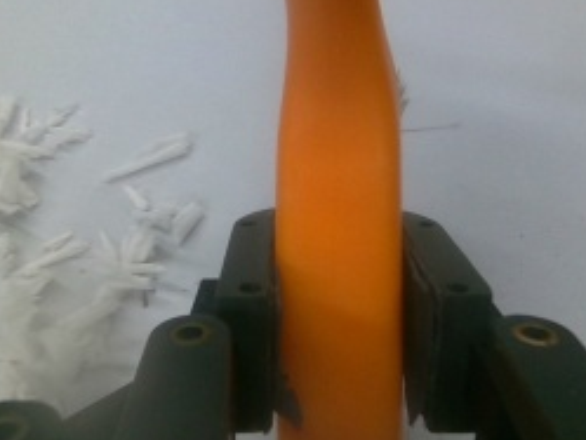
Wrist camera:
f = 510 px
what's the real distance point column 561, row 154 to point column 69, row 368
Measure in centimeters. ~20.7 centimeters
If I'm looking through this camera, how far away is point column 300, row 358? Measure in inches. It's 3.4 inches away.
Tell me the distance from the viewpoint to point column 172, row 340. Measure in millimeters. The depth is 69 millimeters.
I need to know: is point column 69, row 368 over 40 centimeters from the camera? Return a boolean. False
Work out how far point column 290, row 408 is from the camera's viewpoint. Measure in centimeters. It's about 8.8 centimeters away.
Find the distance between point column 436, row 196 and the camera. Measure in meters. The camera is 0.202 meters from point column 436, row 196.
